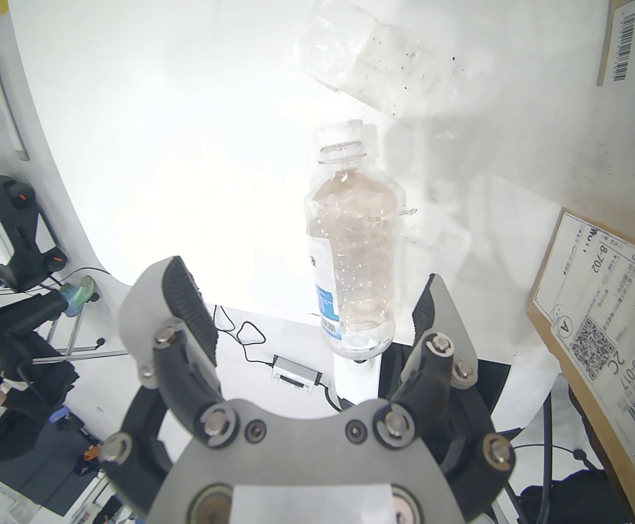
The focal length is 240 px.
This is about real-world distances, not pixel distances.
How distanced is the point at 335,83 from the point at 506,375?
72.7 cm

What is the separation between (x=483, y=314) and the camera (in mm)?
217

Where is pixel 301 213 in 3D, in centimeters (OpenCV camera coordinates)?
(-0.7, -4.8, 22.1)

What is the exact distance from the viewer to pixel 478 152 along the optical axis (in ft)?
0.52

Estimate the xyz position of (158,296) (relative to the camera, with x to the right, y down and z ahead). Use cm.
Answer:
(-5.7, 1.2, 8.7)

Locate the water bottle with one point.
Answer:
[352, 259]

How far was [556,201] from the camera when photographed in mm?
159

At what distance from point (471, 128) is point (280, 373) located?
139.1cm

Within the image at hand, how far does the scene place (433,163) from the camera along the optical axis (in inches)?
6.74

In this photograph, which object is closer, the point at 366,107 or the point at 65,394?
the point at 366,107

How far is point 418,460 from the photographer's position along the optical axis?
5.2cm

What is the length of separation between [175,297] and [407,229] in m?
0.18

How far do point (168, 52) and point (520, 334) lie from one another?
0.40 metres

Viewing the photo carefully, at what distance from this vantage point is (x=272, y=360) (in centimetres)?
136.9

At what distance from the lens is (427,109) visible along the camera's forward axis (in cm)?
15.7

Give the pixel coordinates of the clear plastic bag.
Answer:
[377, 64]

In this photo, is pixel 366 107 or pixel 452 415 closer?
pixel 452 415

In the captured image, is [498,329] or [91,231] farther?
[91,231]

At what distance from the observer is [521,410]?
623mm
